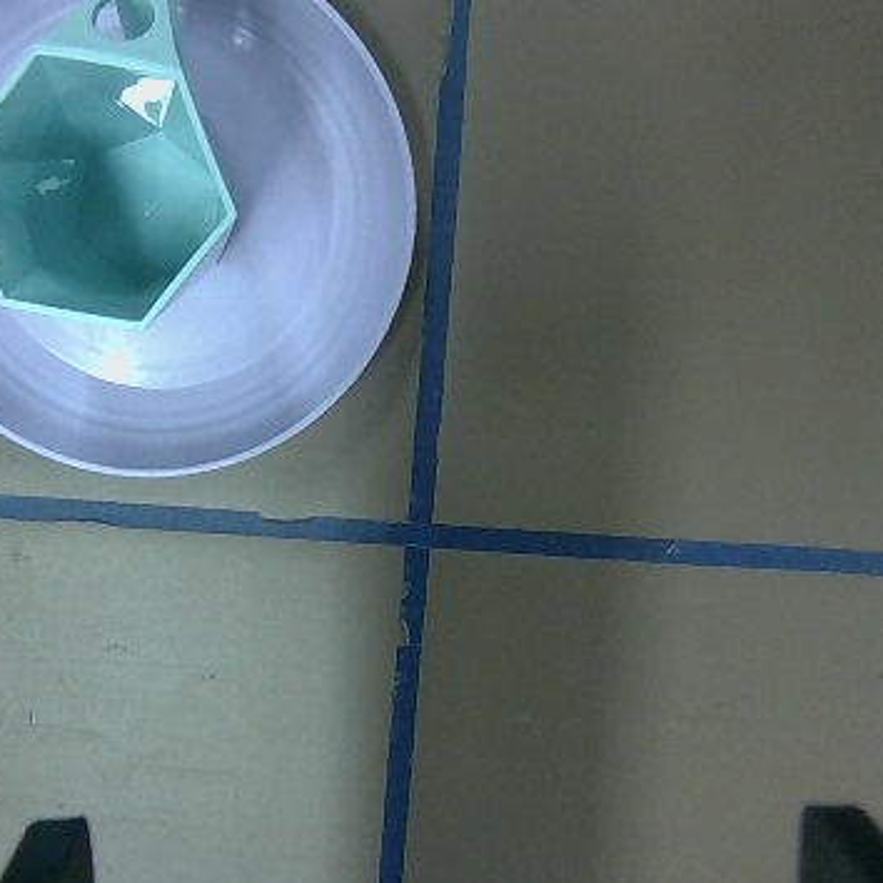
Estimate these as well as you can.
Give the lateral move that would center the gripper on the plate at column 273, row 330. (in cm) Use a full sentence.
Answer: The left/right gap between the gripper fingers and the plate measures 4.4 centimeters to the left.
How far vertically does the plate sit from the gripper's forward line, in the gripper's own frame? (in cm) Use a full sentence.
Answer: From the hand camera's perspective, the plate is offset from the gripper centerline by 6.0 centimeters up.
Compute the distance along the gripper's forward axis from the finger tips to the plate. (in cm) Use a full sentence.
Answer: The remaining forward travel before the fingers are even with the plate is 30.0 centimeters.
